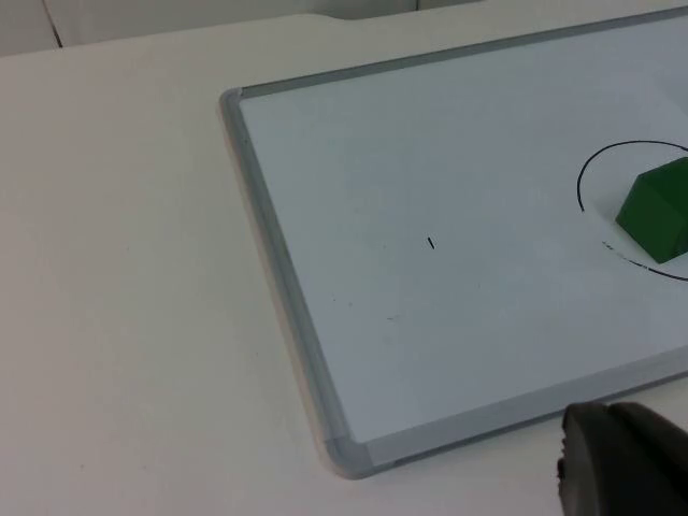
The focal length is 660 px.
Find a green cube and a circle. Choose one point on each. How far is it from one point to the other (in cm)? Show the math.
Green cube: at (658, 210), depth ~ 47.6 cm
Circle: at (586, 177), depth ~ 55.2 cm
Offset in the image plane ~ 4.1 cm
Depth offset = 55.2 - 47.6 = 7.6 cm
Distance = sqrt(offset in the image plane**2 + depth offset**2) = sqrt(4.1**2 + 7.6**2) = 8.6 cm
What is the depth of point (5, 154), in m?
0.57
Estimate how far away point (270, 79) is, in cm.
64.9
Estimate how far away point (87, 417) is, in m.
0.41
